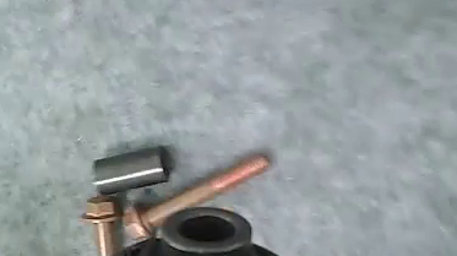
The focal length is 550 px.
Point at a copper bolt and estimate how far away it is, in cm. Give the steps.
Position in the image: (141, 223)
Edge pixels: (125, 227), (267, 168)
Size in pixels = sqrt((267 - 125)^2 + (227 - 168)^2) = 154 px
True size ≈ 7.4 cm
Depth = focal length * true size / size in pixels = 550 * 7.4 / 154 = 26.4 cm
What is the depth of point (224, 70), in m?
0.265
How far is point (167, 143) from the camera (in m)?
0.274
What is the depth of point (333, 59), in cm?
25.7
